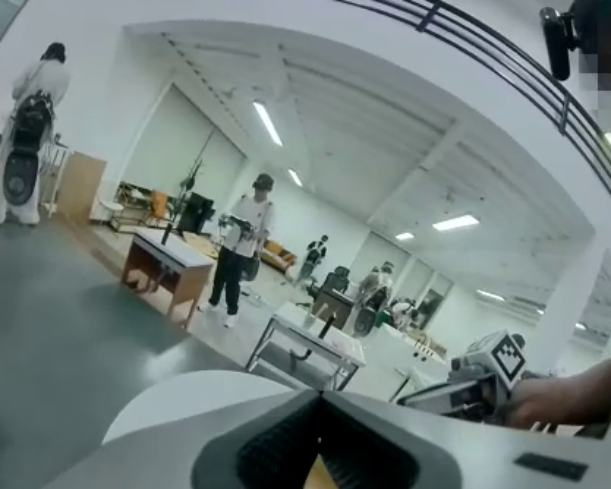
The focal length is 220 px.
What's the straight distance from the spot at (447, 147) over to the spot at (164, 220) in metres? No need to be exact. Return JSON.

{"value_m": 4.6}

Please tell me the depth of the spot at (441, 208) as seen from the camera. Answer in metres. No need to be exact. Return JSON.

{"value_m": 3.4}

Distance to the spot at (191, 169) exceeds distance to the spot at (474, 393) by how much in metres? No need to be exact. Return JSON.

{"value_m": 4.5}

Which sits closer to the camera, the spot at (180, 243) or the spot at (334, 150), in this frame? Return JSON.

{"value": "spot at (180, 243)"}

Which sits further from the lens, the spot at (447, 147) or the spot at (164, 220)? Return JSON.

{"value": "spot at (164, 220)"}

